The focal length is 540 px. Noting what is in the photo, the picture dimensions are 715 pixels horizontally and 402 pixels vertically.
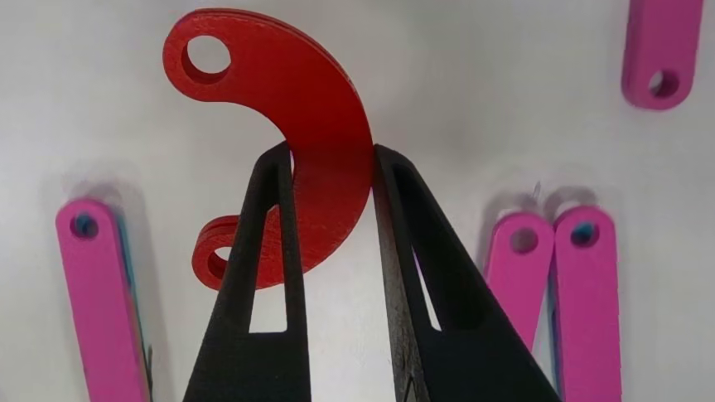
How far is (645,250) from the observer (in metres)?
0.200

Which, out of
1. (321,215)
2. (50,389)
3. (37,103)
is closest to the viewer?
(321,215)

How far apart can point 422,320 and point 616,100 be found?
135 mm

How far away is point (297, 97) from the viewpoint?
0.397 ft

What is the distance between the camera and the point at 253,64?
4.57 inches

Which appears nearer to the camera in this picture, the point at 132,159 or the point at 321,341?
the point at 132,159

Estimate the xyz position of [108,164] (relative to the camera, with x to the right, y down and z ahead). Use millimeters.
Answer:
(-85, -12, 173)

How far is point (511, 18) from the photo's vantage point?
17.2 cm

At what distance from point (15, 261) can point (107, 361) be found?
49 mm

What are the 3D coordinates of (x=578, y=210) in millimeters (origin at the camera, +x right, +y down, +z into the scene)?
(70, 3, 181)

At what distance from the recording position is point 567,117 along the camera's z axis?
0.183m

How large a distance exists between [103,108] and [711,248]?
21.4cm

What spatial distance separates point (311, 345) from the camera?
0.199 meters

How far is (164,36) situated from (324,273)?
9.7cm

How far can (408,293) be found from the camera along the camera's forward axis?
8.7 cm

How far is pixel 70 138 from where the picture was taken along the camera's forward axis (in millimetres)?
169

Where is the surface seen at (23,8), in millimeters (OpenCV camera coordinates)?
(-106, -61, 157)

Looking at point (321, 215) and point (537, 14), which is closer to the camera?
point (321, 215)

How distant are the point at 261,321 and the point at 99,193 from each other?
0.074 metres

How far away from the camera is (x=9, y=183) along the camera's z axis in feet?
0.563

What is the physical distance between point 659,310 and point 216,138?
0.169 m

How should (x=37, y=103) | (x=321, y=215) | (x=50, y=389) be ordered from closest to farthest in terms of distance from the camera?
1. (x=321, y=215)
2. (x=37, y=103)
3. (x=50, y=389)
